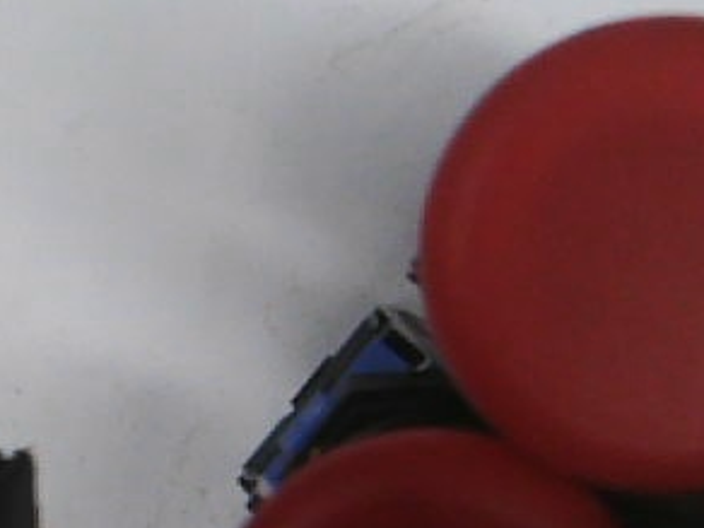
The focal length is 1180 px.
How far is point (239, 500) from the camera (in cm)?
17.6
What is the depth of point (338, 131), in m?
0.173
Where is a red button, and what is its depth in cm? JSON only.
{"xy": [669, 247], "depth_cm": 9.7}
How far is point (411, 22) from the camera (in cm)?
17.1
